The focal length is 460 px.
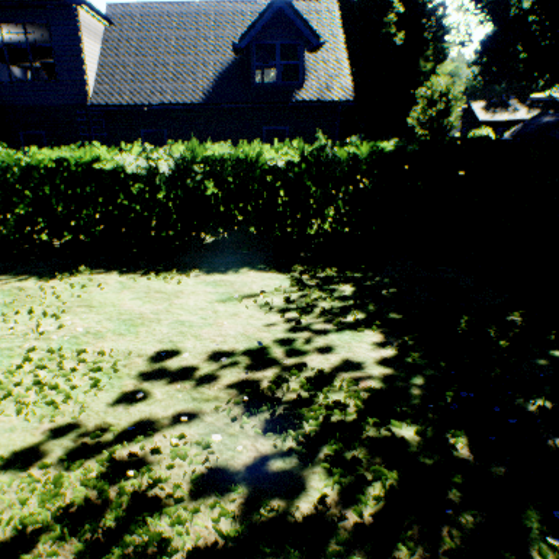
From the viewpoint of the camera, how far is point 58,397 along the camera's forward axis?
517cm

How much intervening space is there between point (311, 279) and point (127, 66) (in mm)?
15865

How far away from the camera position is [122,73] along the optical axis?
20.0m

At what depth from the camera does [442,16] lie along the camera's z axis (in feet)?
198

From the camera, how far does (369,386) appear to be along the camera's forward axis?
5.19m

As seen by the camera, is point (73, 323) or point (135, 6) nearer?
point (73, 323)

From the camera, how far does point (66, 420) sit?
4.74 meters

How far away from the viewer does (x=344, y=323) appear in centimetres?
715

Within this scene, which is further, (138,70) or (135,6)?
(135,6)

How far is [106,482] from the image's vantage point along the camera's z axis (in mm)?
3703

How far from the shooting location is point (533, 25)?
2374 inches

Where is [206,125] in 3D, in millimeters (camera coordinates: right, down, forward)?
(-3049, -6167, 19791)

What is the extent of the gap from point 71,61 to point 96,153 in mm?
10618

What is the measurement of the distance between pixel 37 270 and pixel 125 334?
4349 mm

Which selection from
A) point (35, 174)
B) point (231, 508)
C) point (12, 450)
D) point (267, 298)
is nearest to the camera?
point (231, 508)

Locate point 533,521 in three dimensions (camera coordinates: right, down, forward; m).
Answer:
(1.89, 1.82, 3.44)

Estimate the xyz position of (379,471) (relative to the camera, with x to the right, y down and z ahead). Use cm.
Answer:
(86, 166, 392)

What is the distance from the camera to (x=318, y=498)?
11.6 feet

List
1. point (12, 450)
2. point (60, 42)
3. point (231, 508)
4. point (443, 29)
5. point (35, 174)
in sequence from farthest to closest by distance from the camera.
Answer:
point (443, 29) → point (60, 42) → point (35, 174) → point (12, 450) → point (231, 508)

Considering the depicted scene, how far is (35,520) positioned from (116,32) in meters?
22.8

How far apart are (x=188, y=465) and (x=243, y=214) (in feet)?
25.1

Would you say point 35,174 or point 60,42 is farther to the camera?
point 60,42

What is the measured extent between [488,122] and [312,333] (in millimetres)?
67285
